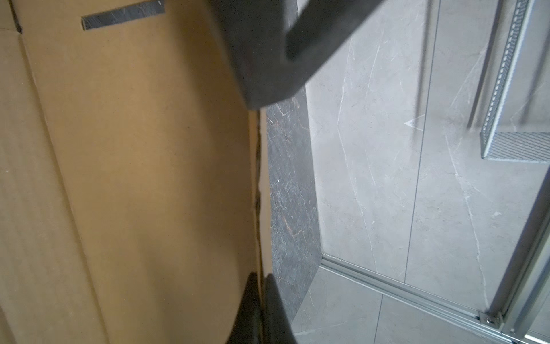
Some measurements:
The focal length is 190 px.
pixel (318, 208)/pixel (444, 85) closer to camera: pixel (444, 85)
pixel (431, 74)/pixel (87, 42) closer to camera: pixel (87, 42)
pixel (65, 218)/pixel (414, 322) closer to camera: pixel (65, 218)
